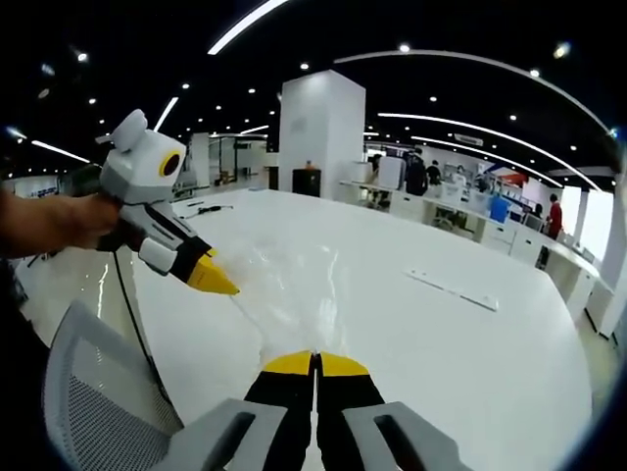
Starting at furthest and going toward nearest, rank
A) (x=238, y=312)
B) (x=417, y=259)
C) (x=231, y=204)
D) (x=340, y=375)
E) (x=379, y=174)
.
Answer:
(x=379, y=174) > (x=231, y=204) > (x=417, y=259) > (x=238, y=312) > (x=340, y=375)

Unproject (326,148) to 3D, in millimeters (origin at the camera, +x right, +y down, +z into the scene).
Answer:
(162, -1302, 2409)

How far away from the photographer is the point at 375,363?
274 millimetres

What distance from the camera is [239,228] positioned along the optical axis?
31.09 inches

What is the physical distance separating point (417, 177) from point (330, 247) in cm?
197.7

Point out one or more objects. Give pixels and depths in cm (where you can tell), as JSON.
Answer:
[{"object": "large white pillar", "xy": [321, 132], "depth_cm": 238.0}, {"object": "bag", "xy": [289, 294]}]

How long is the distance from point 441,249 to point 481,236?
5.575 ft

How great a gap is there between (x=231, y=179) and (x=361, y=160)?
3993mm

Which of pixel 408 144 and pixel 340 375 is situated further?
pixel 408 144

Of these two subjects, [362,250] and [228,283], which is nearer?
[228,283]

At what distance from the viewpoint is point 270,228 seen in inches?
31.50

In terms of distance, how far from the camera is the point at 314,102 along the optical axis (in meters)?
2.294

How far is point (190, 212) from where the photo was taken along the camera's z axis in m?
1.002

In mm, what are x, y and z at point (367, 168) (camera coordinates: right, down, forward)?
(690, -1058, 2442)

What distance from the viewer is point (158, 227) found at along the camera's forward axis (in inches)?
5.54

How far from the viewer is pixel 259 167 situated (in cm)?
558.1

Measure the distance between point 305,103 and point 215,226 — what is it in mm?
2567

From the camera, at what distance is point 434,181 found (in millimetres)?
3993
